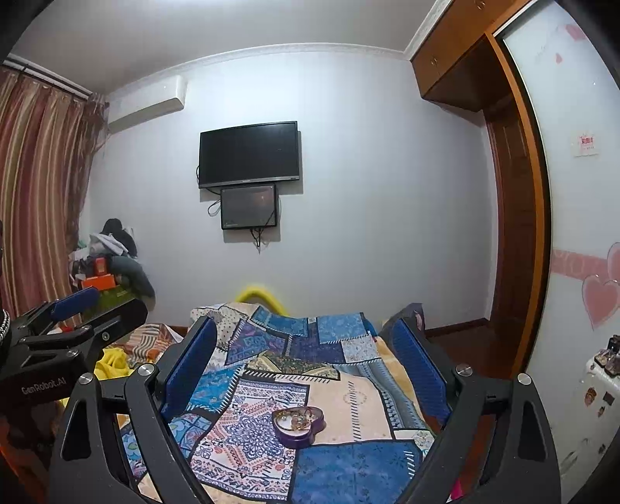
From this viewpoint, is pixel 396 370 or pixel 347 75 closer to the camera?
pixel 396 370

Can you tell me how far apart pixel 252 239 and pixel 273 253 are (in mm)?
185

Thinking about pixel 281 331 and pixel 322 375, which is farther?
pixel 281 331

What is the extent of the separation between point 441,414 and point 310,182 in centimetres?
165.7

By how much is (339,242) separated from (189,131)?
1.472 meters

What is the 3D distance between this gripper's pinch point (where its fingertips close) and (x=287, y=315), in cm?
165.6

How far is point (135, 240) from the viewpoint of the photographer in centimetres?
167.4

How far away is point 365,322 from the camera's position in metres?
0.953

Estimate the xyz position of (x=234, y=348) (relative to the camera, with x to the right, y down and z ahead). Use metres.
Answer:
(-0.224, 0.303, 0.731)

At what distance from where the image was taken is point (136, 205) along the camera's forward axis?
164.2 cm

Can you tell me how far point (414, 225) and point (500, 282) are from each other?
996mm

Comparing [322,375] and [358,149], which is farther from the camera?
[358,149]

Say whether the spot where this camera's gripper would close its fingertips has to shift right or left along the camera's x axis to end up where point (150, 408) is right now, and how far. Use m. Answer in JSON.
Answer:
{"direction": "left", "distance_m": 0.054}

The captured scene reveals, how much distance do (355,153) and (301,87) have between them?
69.4 cm

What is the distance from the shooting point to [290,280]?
170.6 centimetres

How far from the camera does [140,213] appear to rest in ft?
5.411

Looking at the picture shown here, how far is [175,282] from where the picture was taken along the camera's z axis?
5.621 ft

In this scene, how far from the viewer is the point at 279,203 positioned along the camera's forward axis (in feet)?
5.377

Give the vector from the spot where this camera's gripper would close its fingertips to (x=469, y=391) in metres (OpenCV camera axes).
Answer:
(0.064, 0.016, -0.064)

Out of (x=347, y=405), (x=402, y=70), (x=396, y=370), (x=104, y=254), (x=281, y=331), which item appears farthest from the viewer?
(x=402, y=70)

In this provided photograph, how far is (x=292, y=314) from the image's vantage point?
5.691 ft

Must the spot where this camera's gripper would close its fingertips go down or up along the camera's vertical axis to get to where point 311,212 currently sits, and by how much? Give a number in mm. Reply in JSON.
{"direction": "up", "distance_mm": 341}

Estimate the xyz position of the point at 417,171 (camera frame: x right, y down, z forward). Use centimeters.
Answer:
(88.6, -64.8, 160.6)

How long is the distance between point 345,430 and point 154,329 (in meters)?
1.176

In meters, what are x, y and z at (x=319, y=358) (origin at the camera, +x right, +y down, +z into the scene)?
(0.061, 0.362, 0.798)

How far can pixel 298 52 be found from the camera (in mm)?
1485

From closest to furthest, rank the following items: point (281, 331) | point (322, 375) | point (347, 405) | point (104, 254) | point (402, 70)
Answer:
point (347, 405) < point (322, 375) < point (281, 331) < point (104, 254) < point (402, 70)
